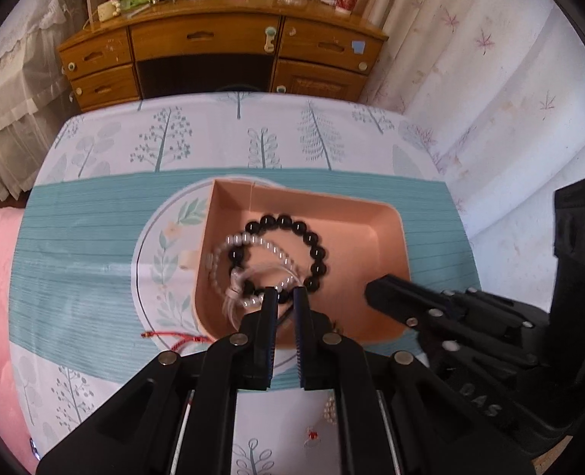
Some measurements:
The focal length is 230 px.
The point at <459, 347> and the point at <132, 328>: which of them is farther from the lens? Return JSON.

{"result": "point at <132, 328>"}

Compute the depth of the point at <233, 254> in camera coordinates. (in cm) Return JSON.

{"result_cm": 20.1}

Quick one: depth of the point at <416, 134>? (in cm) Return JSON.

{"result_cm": 36.7}

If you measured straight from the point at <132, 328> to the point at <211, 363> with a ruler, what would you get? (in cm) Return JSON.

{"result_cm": 16.1}

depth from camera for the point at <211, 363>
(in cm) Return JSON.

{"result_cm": 6.4}

